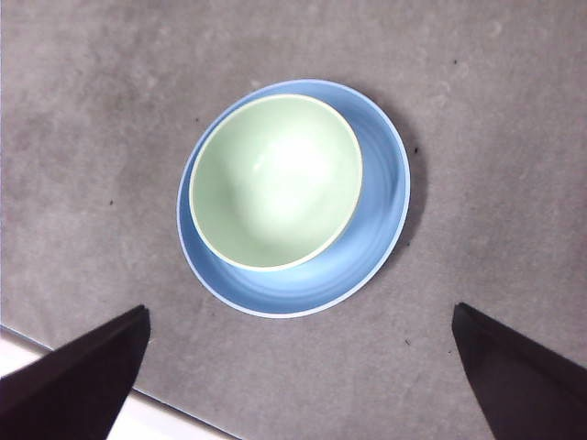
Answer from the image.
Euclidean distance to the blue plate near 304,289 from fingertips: 0.206 meters
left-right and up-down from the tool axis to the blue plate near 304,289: right by 0.003 meters / down by 0.099 meters
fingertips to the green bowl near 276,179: 0.249 meters
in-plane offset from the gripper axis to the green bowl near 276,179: left by 0.022 meters / down by 0.027 meters
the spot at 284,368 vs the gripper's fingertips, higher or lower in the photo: lower
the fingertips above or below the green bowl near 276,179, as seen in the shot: below
